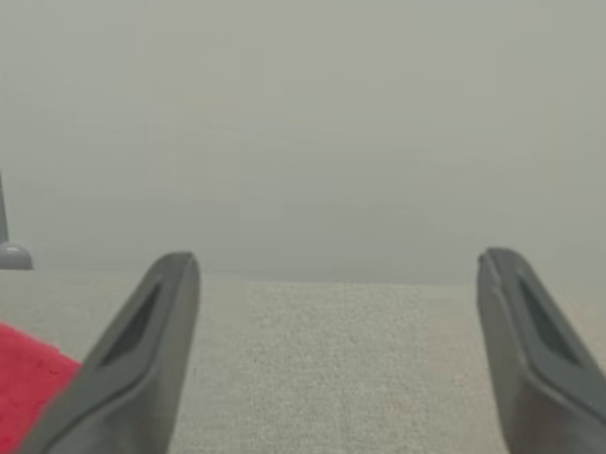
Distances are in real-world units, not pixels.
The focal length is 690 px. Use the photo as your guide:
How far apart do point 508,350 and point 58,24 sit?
0.666 metres

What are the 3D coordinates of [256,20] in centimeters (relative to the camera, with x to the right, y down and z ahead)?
(-4.5, -19.8, 66.2)

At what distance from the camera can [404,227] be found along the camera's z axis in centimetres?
75.8

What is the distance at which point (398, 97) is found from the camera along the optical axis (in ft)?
2.279

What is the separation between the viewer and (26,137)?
71.2cm

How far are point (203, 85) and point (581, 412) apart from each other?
64.9cm

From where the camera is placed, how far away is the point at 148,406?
8.4cm

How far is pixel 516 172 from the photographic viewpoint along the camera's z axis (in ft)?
2.396

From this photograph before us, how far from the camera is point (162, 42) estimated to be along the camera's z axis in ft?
2.202

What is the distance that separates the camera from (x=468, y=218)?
2.471 feet

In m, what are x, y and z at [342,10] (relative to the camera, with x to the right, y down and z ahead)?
(0.037, -0.208, 0.658)

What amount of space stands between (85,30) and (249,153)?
0.197 meters

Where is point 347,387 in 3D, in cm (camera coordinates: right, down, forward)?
(2.3, 8.3, 36.3)

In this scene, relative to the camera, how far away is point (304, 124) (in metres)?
0.708

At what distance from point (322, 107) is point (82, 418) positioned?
25.16 inches

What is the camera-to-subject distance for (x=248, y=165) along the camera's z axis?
726mm
